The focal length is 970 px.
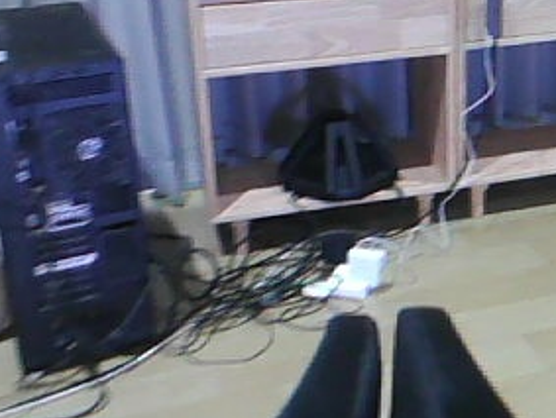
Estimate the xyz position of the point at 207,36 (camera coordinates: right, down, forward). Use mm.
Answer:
(-147, -361, 2042)

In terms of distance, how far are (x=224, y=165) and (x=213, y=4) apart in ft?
1.856

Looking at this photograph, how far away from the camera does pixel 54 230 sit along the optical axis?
1.808 metres

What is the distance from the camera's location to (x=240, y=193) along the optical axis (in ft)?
7.657

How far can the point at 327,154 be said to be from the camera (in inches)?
87.53

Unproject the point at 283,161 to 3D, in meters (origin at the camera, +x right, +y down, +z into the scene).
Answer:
(0.014, -0.112, 2.338)

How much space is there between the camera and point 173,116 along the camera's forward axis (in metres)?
2.541

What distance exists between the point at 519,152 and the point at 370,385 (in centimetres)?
241.7

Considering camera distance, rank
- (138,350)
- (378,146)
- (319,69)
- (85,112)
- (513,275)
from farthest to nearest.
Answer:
1. (319,69)
2. (378,146)
3. (513,275)
4. (138,350)
5. (85,112)

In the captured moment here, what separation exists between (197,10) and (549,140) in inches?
40.63

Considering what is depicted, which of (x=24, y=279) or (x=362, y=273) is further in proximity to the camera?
(x=362, y=273)

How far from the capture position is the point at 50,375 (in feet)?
6.241

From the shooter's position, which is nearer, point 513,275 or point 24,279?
point 24,279

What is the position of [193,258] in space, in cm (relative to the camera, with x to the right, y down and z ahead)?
(-19.1, 11.2, 229.4)

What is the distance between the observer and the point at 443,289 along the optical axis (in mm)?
2071

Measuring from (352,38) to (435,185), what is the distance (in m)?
0.425

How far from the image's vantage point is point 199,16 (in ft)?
6.641

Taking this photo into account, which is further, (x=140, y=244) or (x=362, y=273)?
(x=362, y=273)

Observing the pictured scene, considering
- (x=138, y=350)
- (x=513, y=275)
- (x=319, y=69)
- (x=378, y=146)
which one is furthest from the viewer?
(x=319, y=69)

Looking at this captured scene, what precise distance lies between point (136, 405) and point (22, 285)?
0.297 meters

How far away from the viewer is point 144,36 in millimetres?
2446

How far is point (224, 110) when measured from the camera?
97.82 inches

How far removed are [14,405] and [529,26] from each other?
1321mm
